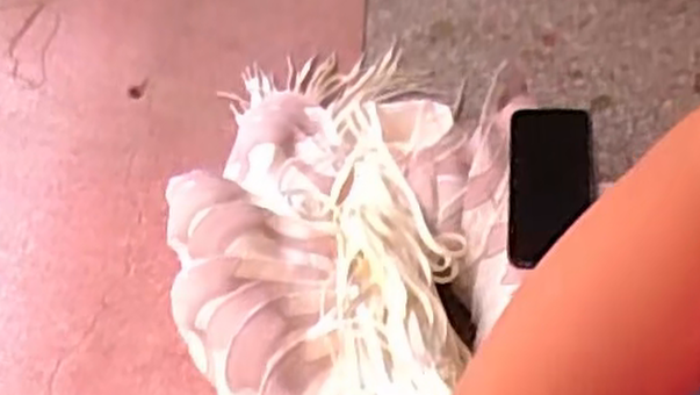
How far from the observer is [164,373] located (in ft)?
3.140

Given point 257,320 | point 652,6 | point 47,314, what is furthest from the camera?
point 652,6

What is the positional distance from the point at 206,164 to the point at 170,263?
15.9 centimetres

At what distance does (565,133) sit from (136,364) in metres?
0.502

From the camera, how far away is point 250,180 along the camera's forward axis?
0.972m

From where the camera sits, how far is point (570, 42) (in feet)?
4.043

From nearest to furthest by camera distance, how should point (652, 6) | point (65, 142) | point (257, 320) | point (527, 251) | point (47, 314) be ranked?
point (257, 320), point (527, 251), point (47, 314), point (65, 142), point (652, 6)

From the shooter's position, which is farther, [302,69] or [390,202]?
[302,69]

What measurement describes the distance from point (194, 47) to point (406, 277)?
1.793 feet

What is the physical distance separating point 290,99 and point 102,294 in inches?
11.80

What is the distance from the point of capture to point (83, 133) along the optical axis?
3.762ft

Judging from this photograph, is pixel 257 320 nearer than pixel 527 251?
Yes

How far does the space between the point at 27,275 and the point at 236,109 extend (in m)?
0.325

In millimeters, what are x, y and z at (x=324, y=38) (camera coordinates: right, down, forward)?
(-35, -217, 1258)

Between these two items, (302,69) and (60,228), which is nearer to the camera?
(60,228)

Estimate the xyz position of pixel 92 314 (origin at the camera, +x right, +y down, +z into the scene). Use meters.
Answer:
(-0.281, 0.127, 1.006)

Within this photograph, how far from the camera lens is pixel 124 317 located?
39.45 inches

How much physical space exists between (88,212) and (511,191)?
50.2 cm

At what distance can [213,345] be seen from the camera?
83.7 centimetres

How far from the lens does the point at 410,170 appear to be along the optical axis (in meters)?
0.925

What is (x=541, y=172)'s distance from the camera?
0.906 m

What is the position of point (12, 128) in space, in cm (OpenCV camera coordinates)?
(-42.3, -8.6, 114.9)

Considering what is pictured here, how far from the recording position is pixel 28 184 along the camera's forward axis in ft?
3.596
